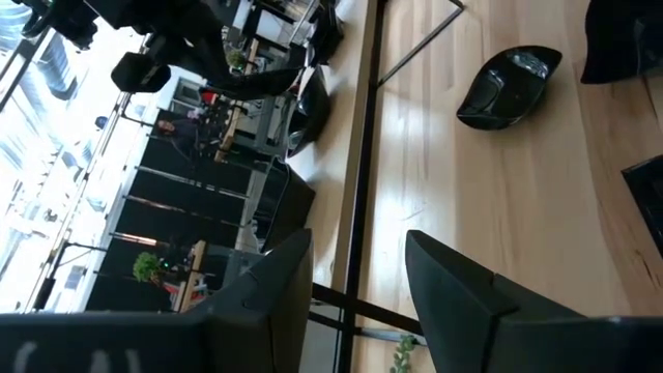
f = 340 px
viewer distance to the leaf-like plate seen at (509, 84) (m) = 0.31
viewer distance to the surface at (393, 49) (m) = 0.62
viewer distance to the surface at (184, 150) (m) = 3.55
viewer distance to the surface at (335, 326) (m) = 0.47
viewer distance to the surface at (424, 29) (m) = 0.54
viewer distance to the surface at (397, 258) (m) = 0.44
